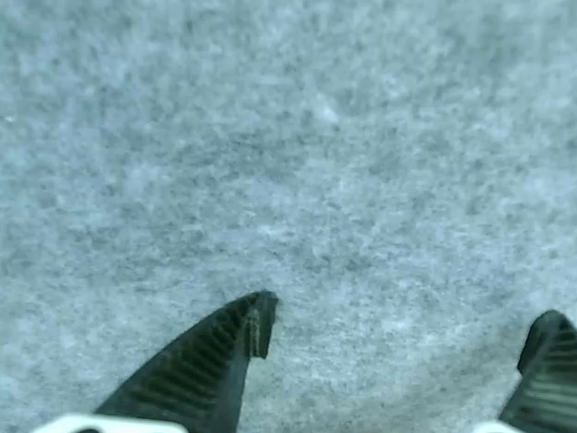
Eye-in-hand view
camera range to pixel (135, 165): 105 mm
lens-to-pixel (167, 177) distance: 106 mm
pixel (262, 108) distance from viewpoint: 99 mm
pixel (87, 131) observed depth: 102 mm
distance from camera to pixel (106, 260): 111 mm
